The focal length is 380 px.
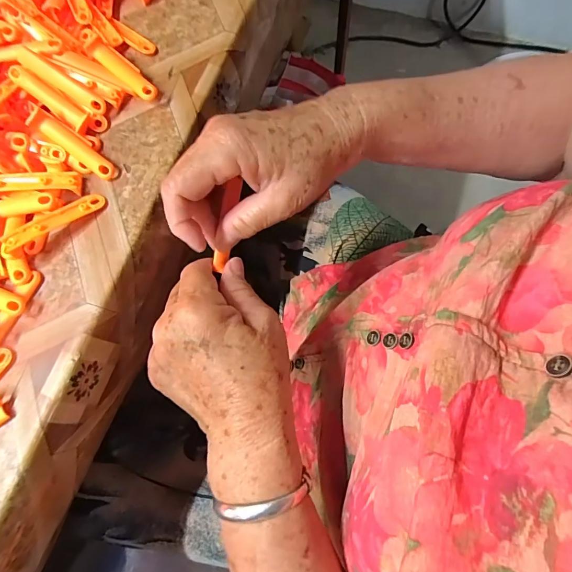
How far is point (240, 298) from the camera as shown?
0.242 metres

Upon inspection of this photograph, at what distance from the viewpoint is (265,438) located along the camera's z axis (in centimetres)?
20.8

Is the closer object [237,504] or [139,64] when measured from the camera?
[237,504]

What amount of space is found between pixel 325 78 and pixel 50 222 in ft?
3.063

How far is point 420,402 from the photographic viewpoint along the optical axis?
185mm

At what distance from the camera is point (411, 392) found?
19.3 cm

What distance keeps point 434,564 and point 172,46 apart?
412 mm

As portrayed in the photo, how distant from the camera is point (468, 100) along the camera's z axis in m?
0.254

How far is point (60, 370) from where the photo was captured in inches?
10.51

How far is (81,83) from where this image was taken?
0.311m

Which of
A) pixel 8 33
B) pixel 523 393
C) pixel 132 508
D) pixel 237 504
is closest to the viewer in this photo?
pixel 523 393

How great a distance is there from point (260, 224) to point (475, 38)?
1.510m

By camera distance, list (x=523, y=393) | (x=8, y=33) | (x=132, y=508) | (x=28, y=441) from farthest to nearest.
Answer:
(x=132, y=508) → (x=8, y=33) → (x=28, y=441) → (x=523, y=393)

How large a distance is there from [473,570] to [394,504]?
0.136 feet

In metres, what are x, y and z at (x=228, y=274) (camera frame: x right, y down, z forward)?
(-0.038, -0.008, 0.254)

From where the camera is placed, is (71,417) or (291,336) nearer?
(71,417)

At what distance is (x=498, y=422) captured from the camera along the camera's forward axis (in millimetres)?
177

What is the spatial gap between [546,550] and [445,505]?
3.5 centimetres

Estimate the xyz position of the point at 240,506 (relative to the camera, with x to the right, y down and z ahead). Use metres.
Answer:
(-0.025, 0.119, 0.204)

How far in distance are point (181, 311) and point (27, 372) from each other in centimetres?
14.6

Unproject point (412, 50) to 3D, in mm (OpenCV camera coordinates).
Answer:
(454, -847, 1359)

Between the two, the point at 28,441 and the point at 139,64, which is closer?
the point at 28,441

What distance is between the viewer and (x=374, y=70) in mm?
1395
